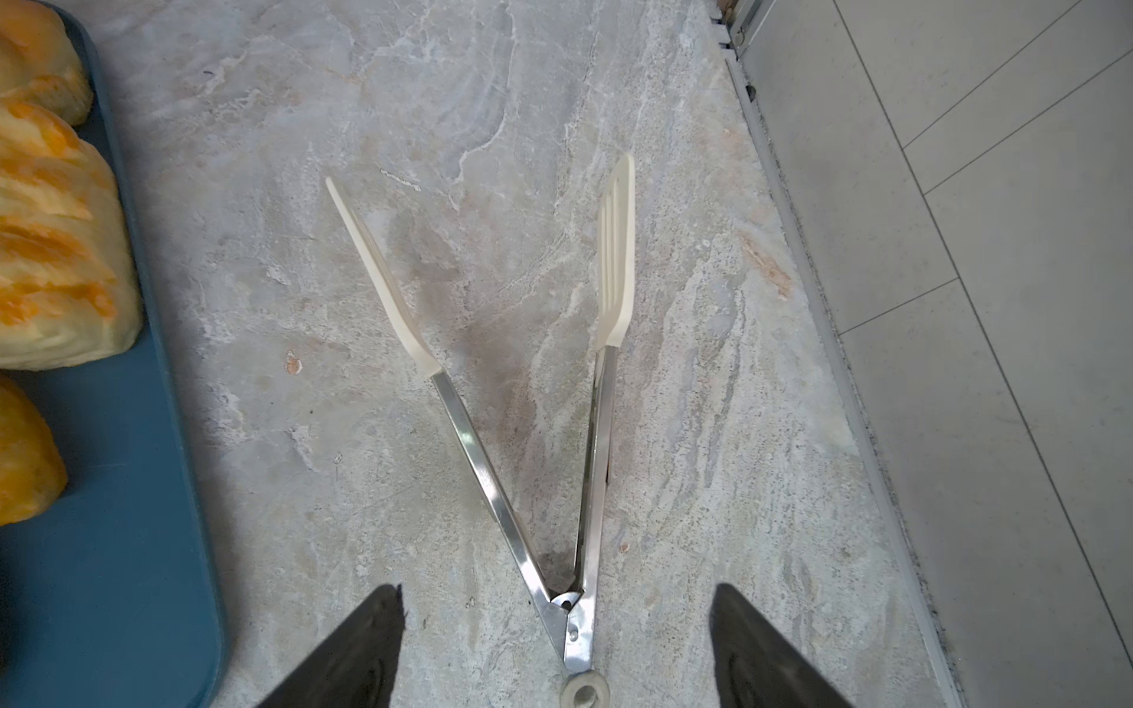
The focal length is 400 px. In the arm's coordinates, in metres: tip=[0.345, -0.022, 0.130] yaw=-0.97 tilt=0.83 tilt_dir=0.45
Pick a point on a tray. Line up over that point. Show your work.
Tray: at (112, 628)
Going straight down, the gripper lands at: (503, 571)
Gap right in the picture ≈ -0.164 m
Gap up in the picture ≈ -0.016 m
Picture right, in the arm's axes = (cos(yaw), sin(yaw)) = (cos(-0.97), sin(-0.97)) = (0.565, -0.825)
Picture up, in the arm's axes = (-sin(yaw), cos(yaw)) = (0.825, 0.565)
Move = gap right · picture right + gap up · picture up = -0.164 · (0.565, -0.825) + (-0.016) · (0.825, 0.565) = (-0.106, 0.126) m
Goal = tip + move = (0.345, -0.022) + (-0.106, 0.126) = (0.239, 0.104) m
Length of the move = √((-0.106)² + 0.126²) = 0.165 m
Lined up already (within 0.02 m)? 0.165 ≥ 0.02, so no
